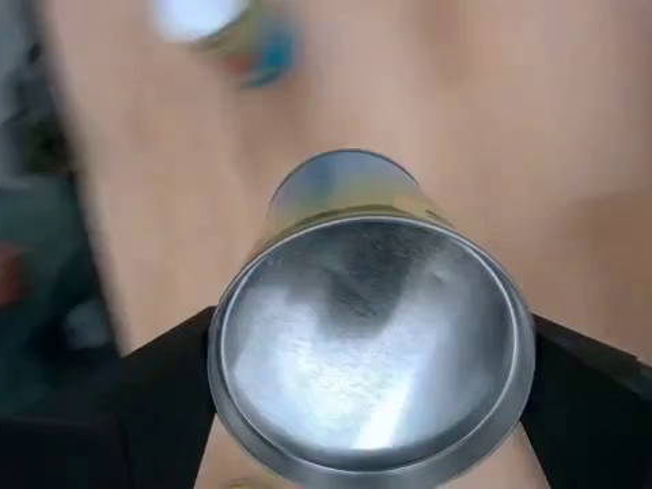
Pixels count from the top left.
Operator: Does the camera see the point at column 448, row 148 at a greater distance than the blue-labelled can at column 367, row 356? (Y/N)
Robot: Y
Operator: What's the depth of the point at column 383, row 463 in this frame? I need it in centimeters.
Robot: Depth: 9.0 cm.
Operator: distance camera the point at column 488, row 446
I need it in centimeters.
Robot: Estimated at 8.9 cm.
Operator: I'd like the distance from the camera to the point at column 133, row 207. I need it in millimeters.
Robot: Estimated at 388 mm.
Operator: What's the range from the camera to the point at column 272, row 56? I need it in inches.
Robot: 13.1 in, roughly.
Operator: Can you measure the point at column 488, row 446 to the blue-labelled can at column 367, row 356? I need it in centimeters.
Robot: 3.2 cm
